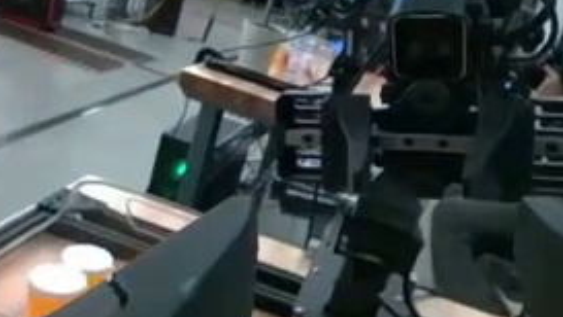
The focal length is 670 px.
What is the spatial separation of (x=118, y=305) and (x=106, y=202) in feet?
2.660

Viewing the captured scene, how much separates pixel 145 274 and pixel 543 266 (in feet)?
0.181

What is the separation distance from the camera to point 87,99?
4249mm

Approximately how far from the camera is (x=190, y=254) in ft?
0.273

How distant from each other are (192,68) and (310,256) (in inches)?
42.73

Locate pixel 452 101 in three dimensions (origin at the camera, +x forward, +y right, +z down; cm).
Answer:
(40.5, 10.6, -3.5)

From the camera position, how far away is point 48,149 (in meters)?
3.362

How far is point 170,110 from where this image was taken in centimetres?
444.8

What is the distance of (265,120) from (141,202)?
3.082ft

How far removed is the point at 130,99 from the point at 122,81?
0.355m

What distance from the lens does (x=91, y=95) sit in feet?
14.119

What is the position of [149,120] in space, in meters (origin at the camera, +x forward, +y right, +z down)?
(4.172, -0.800, -0.240)

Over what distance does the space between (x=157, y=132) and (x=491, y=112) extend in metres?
3.704

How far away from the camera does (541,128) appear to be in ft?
1.285

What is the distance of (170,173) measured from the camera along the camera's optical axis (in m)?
2.433

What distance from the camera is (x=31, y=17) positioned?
5.374m

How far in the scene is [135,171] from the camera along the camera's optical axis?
11.056 feet

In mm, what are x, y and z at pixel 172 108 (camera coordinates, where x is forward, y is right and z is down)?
(4510, -718, -342)
